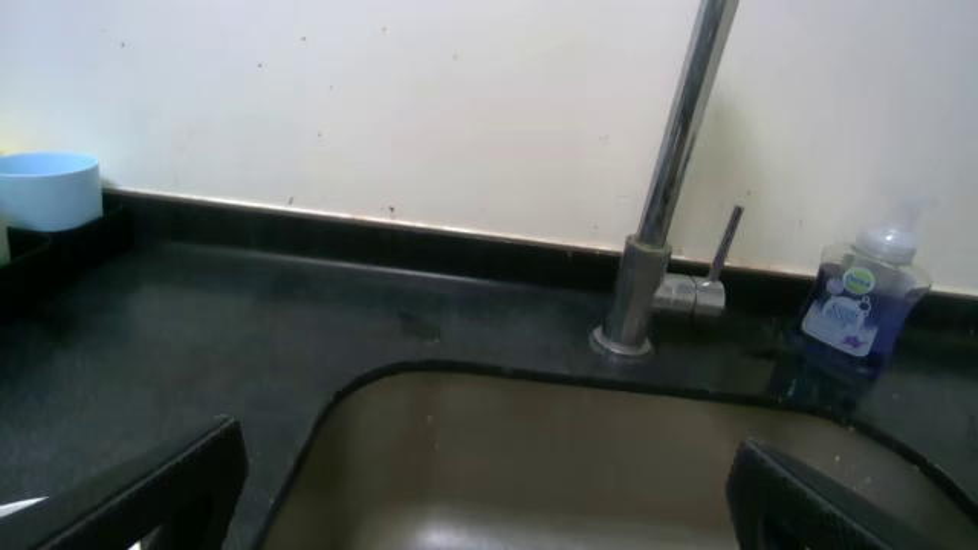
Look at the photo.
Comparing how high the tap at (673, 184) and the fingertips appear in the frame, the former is higher.
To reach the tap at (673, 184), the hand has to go right.
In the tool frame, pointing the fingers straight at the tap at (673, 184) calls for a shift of 13.3cm right and 4.0cm down.
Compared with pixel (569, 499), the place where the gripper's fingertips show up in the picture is higher.
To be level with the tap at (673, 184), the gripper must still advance 29.1cm.
